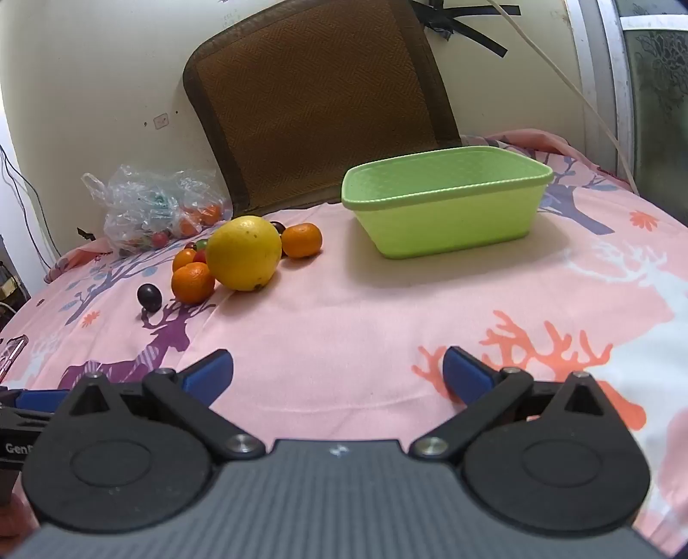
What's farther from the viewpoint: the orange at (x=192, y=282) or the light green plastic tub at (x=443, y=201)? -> I'd go with the orange.
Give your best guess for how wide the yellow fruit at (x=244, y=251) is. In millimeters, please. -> Around 65 mm across.
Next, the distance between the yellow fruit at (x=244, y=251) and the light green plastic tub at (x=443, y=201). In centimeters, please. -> Roughly 15.1 cm.
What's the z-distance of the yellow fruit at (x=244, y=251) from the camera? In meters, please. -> Somewhere near 0.242 m.
